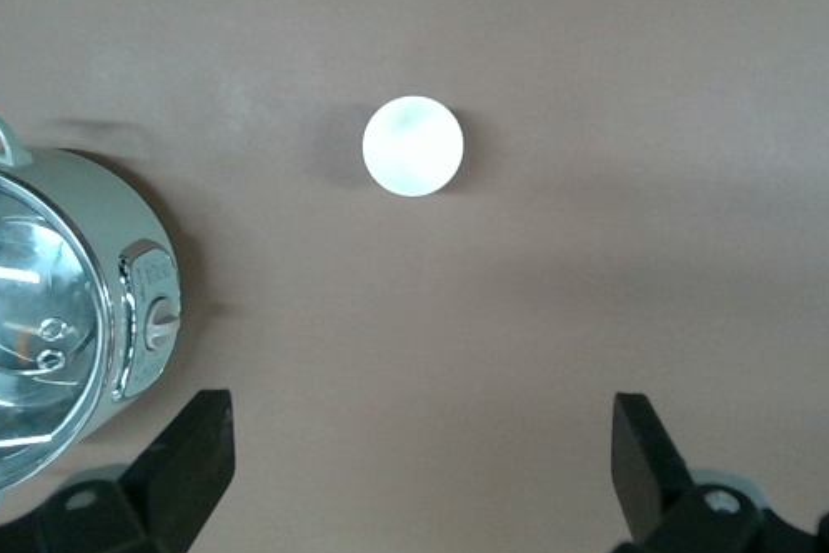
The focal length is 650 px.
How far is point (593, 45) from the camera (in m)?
0.581
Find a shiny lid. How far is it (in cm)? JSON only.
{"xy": [15, 293], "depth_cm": 50.1}
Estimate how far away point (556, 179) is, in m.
0.588
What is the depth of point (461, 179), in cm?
58.4
